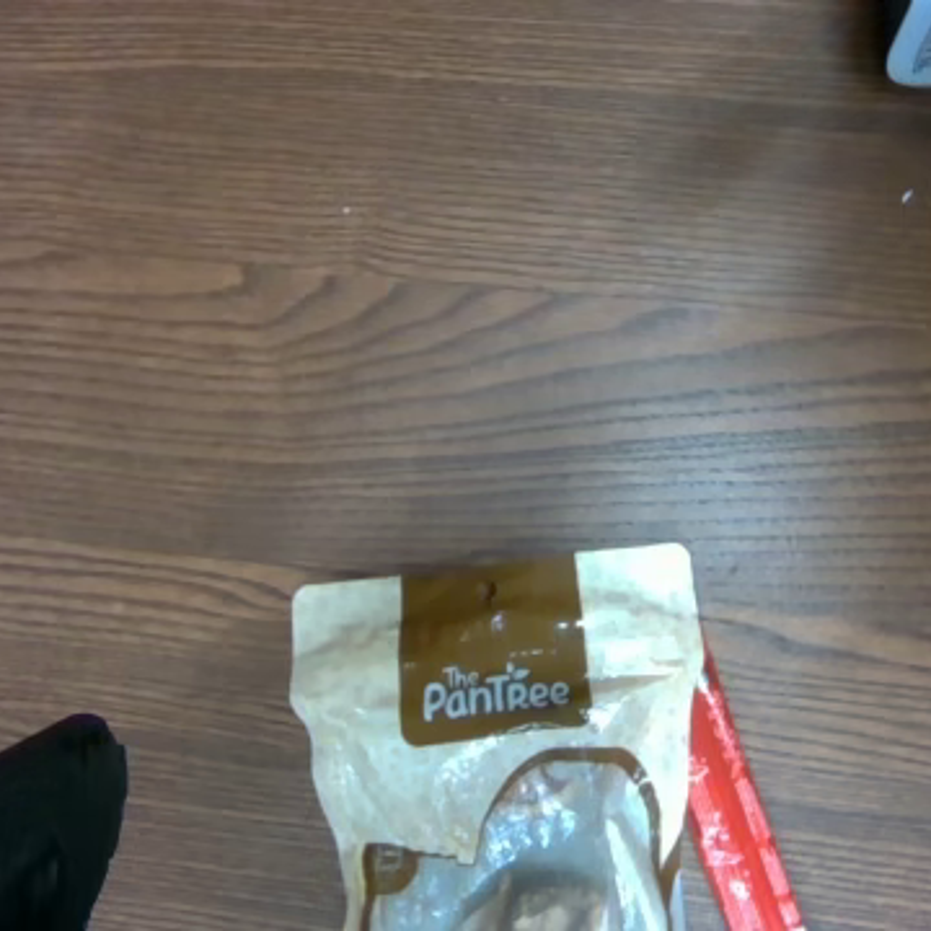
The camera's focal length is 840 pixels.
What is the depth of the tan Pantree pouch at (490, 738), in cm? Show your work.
Real span ≈ 14.2 cm
Opposite edges: (311, 738), (686, 738)
Span in the image = 686 − 311 = 375 px
Depth = focal length × real span ÷ span in the image = 840 × 14.2 ÷ 375 = 31.8 cm
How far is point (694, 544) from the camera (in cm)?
33.5
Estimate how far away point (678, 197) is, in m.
0.350
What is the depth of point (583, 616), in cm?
31.4
